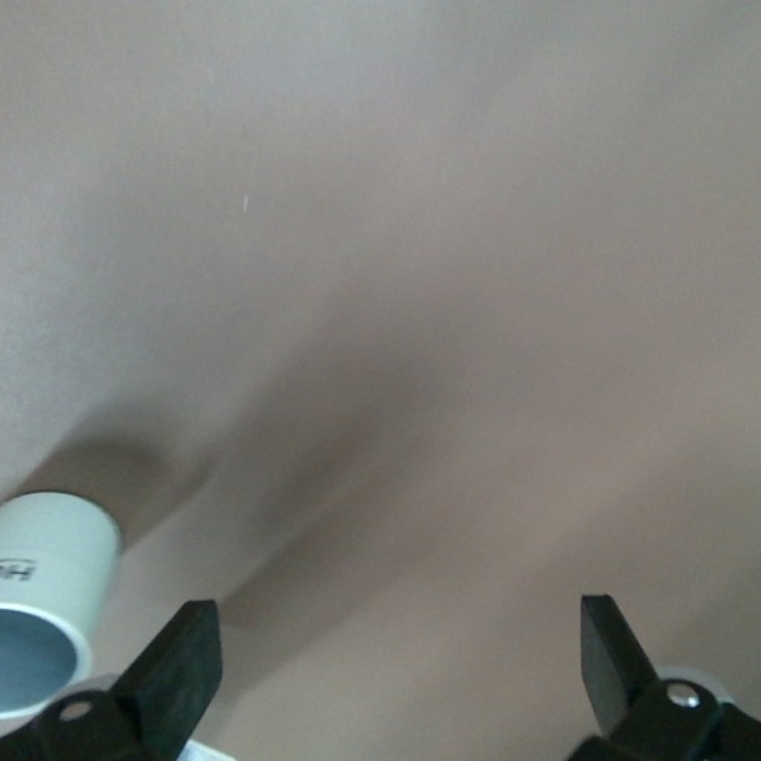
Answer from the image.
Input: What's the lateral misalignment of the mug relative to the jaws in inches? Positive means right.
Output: -7.8
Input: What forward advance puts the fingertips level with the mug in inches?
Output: 5.2
